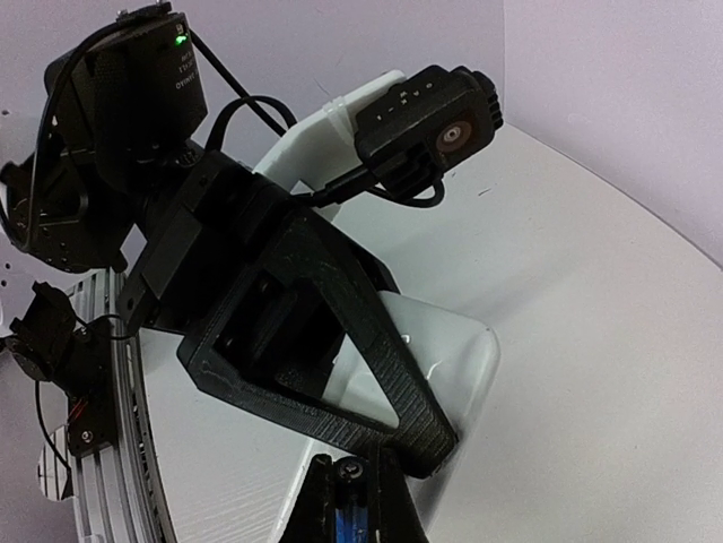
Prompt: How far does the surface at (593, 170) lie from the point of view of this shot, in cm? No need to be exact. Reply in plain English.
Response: The camera sees the surface at (593, 170) at a depth of 57 cm.

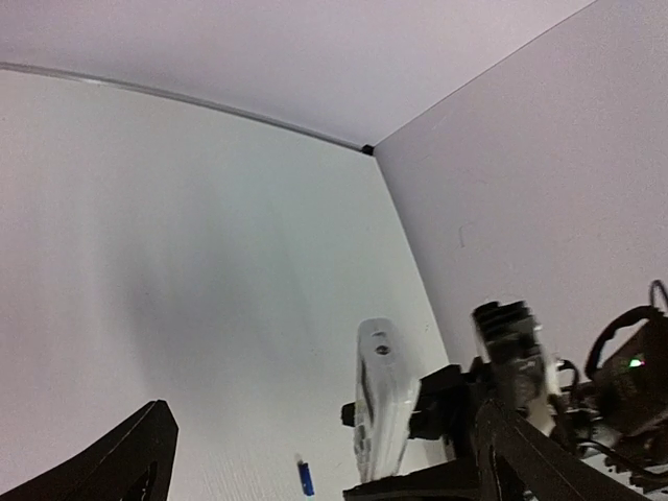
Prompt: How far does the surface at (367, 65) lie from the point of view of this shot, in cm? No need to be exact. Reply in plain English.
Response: The camera sees the surface at (367, 65) at a depth of 59 cm.

